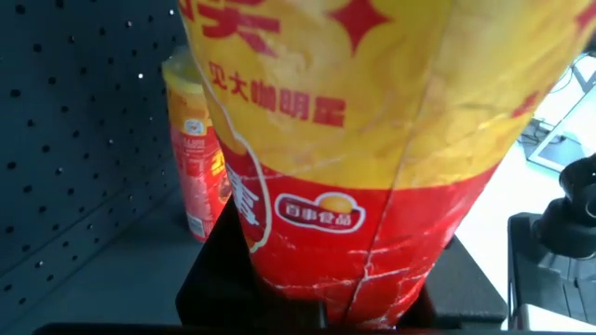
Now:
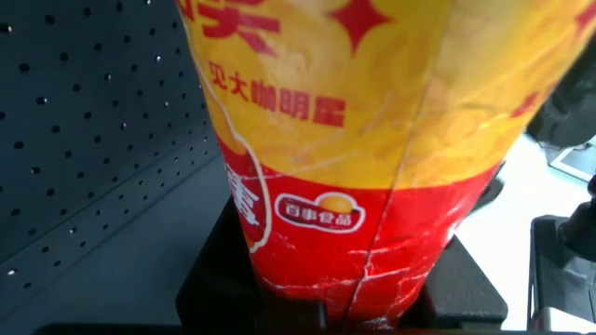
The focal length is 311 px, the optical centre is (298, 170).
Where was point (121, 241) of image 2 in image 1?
[114, 253]
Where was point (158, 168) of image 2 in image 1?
[149, 180]
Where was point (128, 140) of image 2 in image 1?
[117, 154]
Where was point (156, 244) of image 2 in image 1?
[149, 254]
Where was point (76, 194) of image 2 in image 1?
[67, 210]
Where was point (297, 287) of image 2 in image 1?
on the gripper
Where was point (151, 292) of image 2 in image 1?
[144, 303]
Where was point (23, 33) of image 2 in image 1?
out of view
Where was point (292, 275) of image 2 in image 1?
on the gripper
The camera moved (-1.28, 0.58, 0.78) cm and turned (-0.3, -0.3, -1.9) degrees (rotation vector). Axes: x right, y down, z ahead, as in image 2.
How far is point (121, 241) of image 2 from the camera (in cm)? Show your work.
Same point in image 1: (114, 253)
Lens distortion: small
Corrected for the turn = (114, 253) rotated by (0.3, 0.3, 1.9) degrees = (114, 245)
Disparity in x = 114 - 121 = -7 px, too small to triangulate
Depth by eye ≈ 32.0 cm
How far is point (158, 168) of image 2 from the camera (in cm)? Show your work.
Same point in image 1: (149, 180)
Lens distortion: small
Corrected for the turn = (149, 180) rotated by (0.3, 0.3, 1.9) degrees = (151, 173)
Disparity in x = 151 - 158 = -7 px, too small to triangulate
Depth by eye ≈ 34.6 cm
